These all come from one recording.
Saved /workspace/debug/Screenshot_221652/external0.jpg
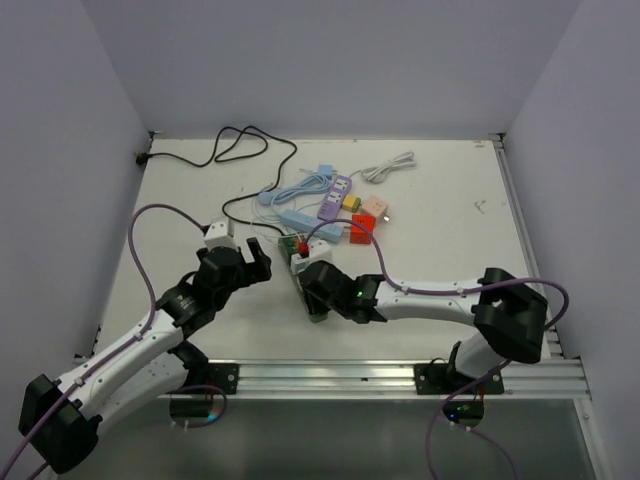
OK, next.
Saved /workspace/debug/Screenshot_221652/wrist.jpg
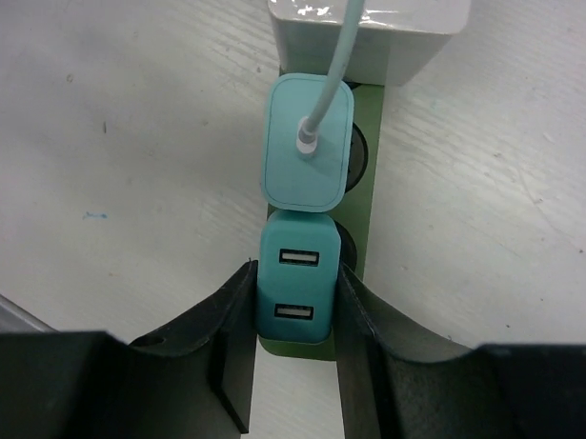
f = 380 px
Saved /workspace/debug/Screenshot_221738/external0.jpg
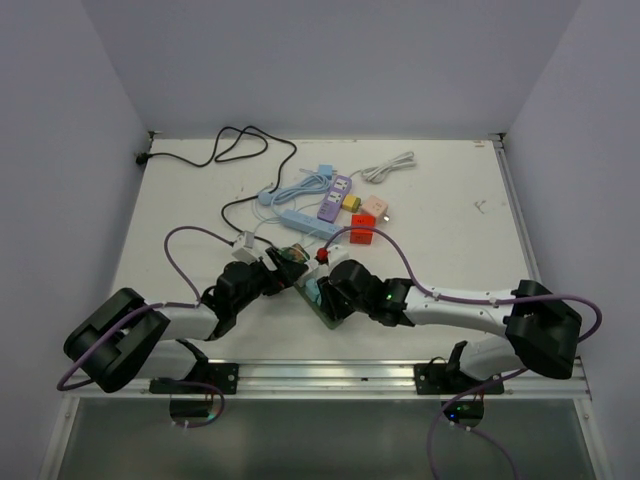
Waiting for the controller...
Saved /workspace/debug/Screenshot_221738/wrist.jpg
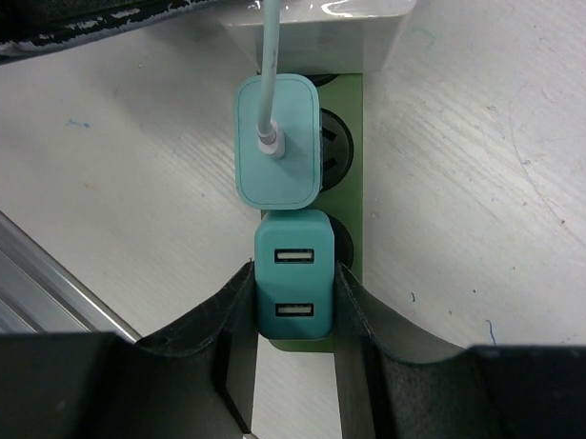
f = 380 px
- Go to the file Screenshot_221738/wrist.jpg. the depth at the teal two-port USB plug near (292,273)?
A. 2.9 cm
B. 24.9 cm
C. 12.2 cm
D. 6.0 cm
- C. 12.2 cm
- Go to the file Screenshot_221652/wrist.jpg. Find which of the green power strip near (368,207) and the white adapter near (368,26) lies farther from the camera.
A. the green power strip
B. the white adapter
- A. the green power strip
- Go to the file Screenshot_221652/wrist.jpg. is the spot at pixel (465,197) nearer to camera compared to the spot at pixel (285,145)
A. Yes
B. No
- B. No
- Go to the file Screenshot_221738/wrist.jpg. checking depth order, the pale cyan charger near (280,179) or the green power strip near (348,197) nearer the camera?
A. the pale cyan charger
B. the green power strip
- A. the pale cyan charger
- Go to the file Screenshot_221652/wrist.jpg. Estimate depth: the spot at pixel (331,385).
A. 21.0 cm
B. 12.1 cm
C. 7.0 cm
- A. 21.0 cm
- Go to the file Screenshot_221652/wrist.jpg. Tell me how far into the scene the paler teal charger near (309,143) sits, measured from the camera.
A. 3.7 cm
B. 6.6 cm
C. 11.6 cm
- C. 11.6 cm
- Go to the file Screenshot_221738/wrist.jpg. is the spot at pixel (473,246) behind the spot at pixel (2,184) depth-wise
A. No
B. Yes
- A. No
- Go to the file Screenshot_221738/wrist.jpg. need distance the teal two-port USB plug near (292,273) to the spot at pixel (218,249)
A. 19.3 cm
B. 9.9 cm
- B. 9.9 cm
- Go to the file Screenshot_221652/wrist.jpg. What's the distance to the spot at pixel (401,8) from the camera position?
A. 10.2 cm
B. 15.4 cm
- A. 10.2 cm
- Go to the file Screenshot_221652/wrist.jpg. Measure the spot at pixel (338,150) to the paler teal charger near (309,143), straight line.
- 1.0 cm
